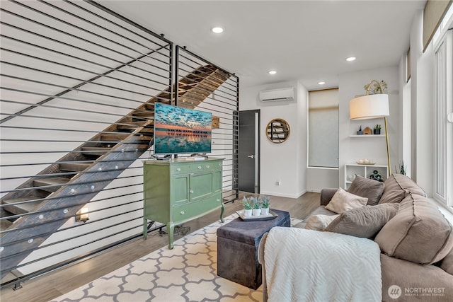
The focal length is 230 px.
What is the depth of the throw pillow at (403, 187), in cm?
206.8
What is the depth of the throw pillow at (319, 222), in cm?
163.7
